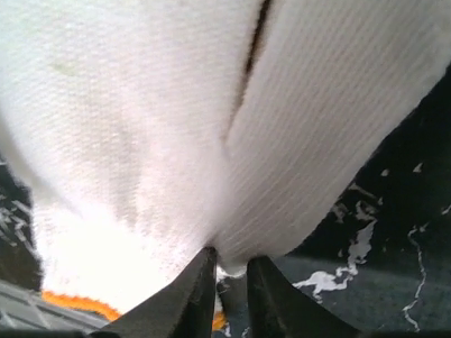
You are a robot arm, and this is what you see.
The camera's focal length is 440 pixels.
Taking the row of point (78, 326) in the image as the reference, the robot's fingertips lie above it.
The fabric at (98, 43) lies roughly 3 in from the fingertips.
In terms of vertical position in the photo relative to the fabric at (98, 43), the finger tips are further down.
